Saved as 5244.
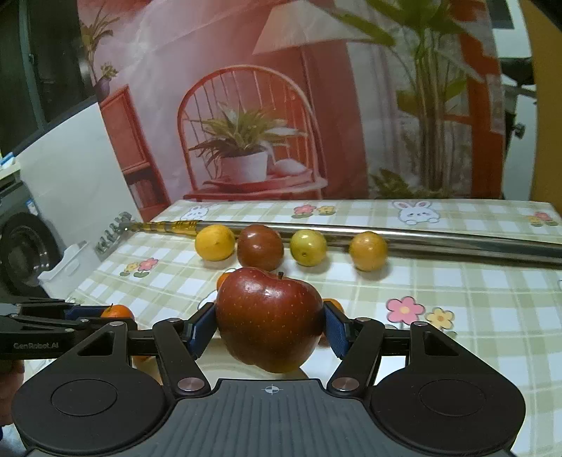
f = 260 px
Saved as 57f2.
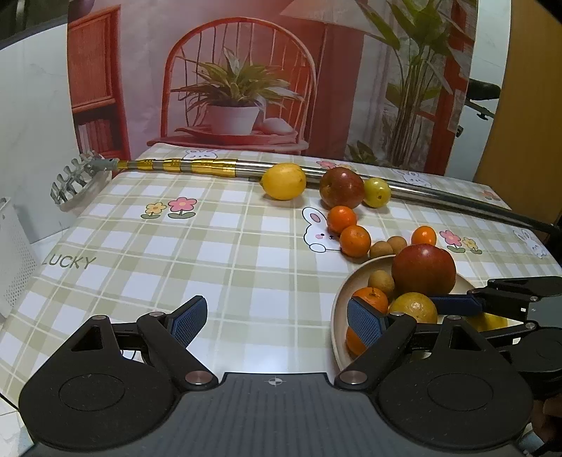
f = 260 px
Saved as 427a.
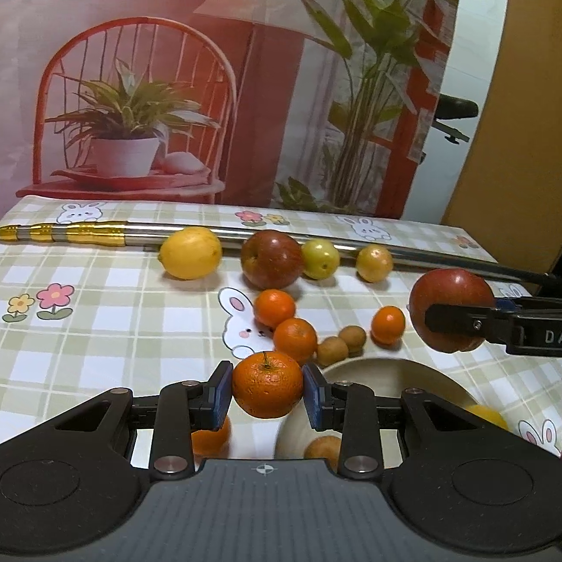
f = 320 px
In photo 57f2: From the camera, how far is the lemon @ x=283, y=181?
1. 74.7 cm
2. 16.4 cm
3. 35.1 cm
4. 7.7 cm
3

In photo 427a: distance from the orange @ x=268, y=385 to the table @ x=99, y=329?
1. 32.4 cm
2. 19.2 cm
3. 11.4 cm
2

